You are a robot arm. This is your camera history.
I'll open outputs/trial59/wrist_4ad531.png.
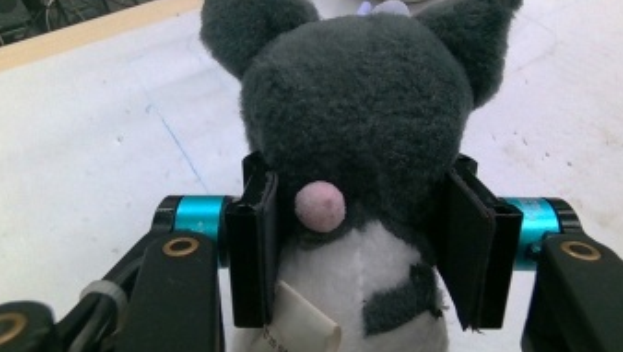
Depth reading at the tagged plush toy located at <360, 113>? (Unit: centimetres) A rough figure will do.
8 cm from the camera.
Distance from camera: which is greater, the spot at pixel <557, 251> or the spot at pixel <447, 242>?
Probably the spot at pixel <447, 242>.
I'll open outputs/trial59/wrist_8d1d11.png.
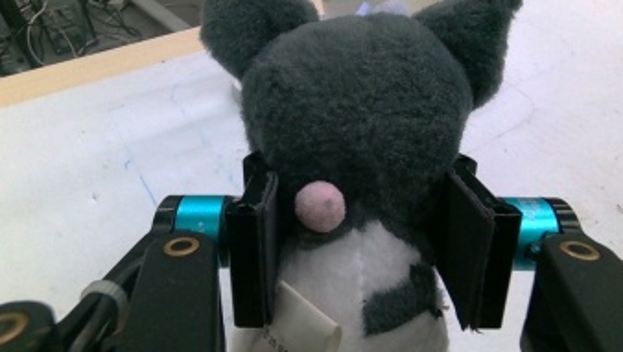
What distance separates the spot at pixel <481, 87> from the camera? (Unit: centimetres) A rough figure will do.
Its depth is about 9 cm.
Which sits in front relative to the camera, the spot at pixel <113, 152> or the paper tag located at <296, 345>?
The paper tag located at <296, 345> is closest.
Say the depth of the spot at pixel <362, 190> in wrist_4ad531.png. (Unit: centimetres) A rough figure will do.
8 cm.
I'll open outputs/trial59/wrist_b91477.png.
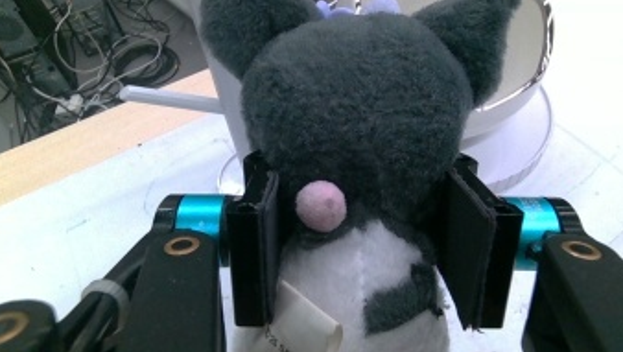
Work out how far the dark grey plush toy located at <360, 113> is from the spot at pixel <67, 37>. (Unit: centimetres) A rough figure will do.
About 158 cm, straight-line.
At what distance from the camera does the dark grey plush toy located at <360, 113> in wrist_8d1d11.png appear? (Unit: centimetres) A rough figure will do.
8 cm, roughly.
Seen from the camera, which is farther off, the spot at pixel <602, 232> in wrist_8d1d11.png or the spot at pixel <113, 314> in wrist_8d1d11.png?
It's the spot at pixel <602, 232> in wrist_8d1d11.png.
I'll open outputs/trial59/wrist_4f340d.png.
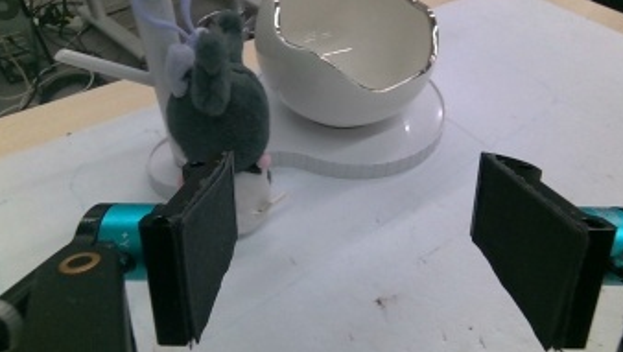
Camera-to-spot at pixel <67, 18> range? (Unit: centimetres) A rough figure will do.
Depth: 156 cm.
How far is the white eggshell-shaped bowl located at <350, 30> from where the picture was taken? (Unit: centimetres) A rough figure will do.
Roughly 33 cm.
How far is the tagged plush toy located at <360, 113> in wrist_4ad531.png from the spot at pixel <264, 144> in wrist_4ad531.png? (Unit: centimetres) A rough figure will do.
It's about 2 cm.
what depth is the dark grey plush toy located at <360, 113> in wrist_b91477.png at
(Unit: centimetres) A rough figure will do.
About 8 cm from the camera.
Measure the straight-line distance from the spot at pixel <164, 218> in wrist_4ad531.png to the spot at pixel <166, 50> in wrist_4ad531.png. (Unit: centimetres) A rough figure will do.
They're about 30 cm apart.
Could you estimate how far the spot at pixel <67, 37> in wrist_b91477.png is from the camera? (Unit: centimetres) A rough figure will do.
134 cm.
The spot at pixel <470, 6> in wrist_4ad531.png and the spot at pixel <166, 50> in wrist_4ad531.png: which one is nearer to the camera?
Should be the spot at pixel <470, 6> in wrist_4ad531.png.
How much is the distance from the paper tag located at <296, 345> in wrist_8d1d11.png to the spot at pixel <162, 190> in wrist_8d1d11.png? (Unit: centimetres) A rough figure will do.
The distance is about 23 cm.
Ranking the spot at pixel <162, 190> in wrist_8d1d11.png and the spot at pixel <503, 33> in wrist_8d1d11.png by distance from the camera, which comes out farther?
The spot at pixel <162, 190> in wrist_8d1d11.png is more distant.
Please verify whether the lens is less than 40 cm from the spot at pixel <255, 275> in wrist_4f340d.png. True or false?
true
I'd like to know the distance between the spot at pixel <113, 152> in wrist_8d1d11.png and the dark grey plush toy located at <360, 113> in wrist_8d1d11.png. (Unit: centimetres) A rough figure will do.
Somewhere around 28 cm.
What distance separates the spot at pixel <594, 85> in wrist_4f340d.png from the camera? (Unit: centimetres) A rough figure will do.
40 cm.
